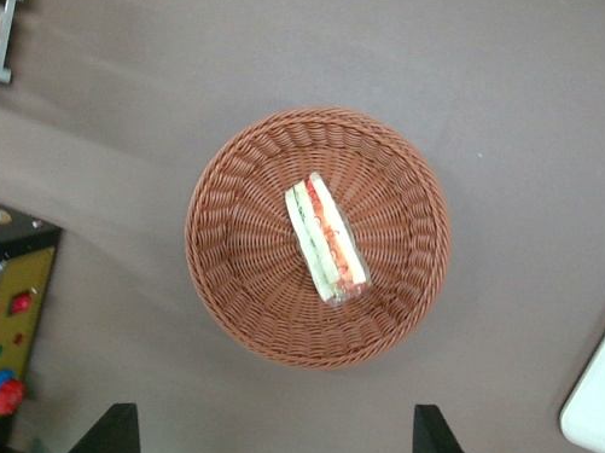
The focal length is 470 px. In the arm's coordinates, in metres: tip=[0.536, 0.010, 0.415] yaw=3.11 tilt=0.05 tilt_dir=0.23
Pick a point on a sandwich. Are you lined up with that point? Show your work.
Sandwich: pixel (326, 240)
Going straight down, the gripper lands at: (315, 258)
Error right in the picture: about 0.010 m
Error up in the picture: about 0.016 m
Picture right, in the arm's axes = (cos(yaw), sin(yaw)) = (cos(3.11), sin(3.11)) = (-1.000, 0.032)
Picture up, in the arm's axes = (-sin(yaw), cos(yaw)) = (-0.032, -1.000)
Move = error right * picture right + error up * picture up = 0.010 * (-1.000, 0.032) + 0.016 * (-0.032, -1.000) = (-0.011, -0.016) m
Goal = tip + move = (0.536, 0.010) + (-0.011, -0.016) = (0.525, -0.006) m
Length of the move = sqrt((-0.011)^2 + (-0.016)^2) = 0.019 m
Lined up (within 0.02 m)? 0.019 < 0.02, so yes
